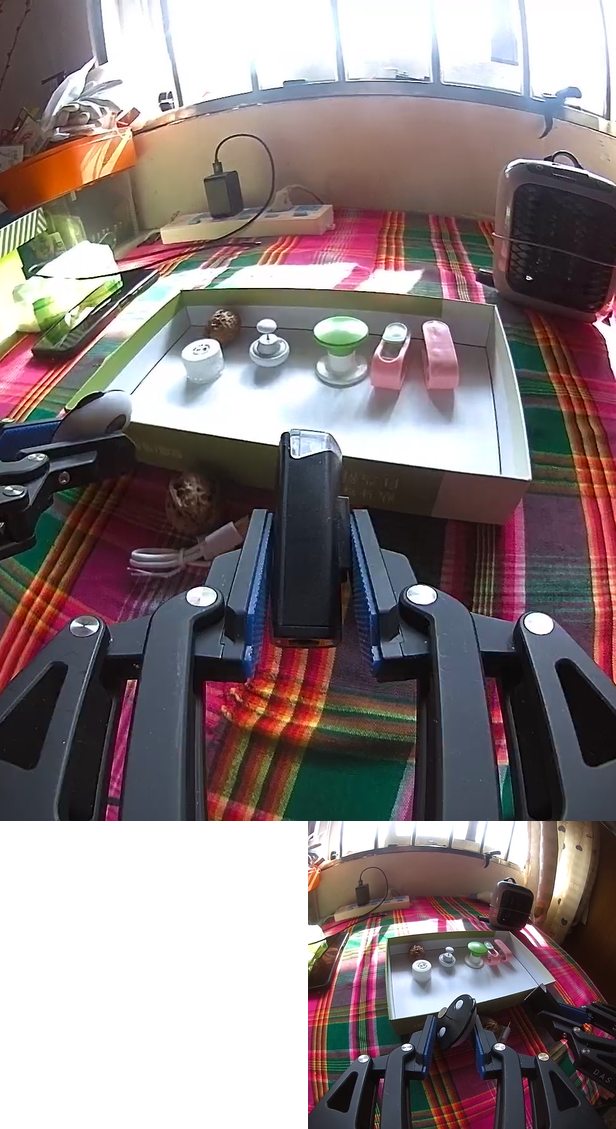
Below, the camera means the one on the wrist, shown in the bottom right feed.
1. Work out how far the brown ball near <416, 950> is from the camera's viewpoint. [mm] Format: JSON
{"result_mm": 212}
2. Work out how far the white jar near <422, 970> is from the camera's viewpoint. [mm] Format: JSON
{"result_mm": 190}
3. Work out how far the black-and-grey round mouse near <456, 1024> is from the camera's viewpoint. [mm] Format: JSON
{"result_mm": 99}
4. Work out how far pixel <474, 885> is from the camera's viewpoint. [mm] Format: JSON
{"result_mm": 549}
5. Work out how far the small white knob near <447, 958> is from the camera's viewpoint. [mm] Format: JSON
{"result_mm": 220}
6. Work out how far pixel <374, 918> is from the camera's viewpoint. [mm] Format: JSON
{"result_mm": 332}
